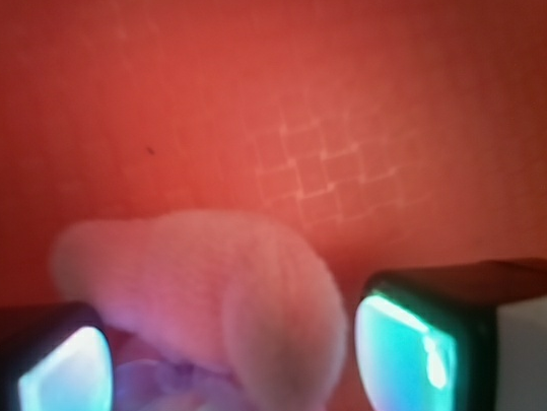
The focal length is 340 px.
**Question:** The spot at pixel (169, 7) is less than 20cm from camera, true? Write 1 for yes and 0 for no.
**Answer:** 1

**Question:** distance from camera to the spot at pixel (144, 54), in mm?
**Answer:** It's about 81mm away.

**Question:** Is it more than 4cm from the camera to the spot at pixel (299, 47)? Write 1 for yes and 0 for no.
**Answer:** 1

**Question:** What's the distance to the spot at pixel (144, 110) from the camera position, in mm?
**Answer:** Its depth is about 81mm.

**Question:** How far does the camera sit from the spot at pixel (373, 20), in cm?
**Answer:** 9.2cm or so.

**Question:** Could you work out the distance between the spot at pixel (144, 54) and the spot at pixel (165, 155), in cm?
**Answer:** I'd say 2.6cm.

